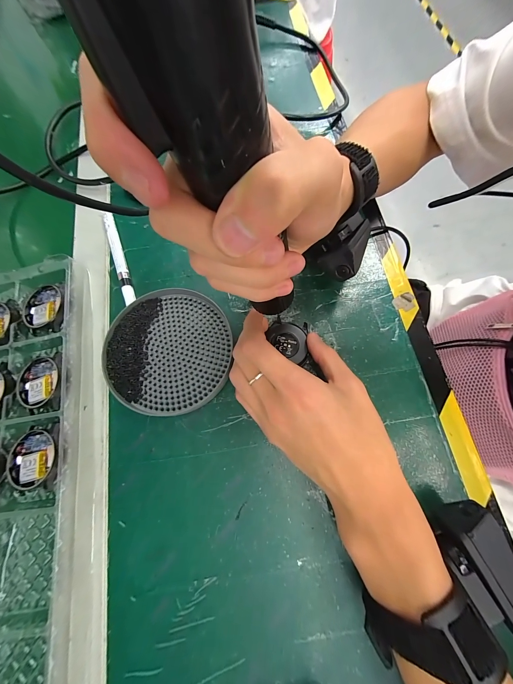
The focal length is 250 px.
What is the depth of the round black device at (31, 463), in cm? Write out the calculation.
Endpoints: (31, 431), (31, 489)
Physical size ≈ 4.8 cm
Size in pixels = 489 - 431 = 58 px
Distance from the camera = focal length · physical size / size in pixels = 250 · 4.8 / 58 = 20.7 cm
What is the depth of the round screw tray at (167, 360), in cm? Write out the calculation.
Endpoints: (102, 350), (233, 350)
Physical size ≈ 12.0 cm
Size in pixels = 233 - 102 = 131 px
Distance from the camera = focal length · physical size / size in pixels = 250 · 12.0 / 131 = 22.9 cm
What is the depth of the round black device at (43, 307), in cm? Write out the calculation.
Endpoints: (43, 286), (43, 327)
Physical size ≈ 4.0 cm
Size in pixels = 327 - 286 = 41 px
Distance from the camera = focal length · physical size / size in pixels = 250 · 4.0 / 41 = 24.4 cm
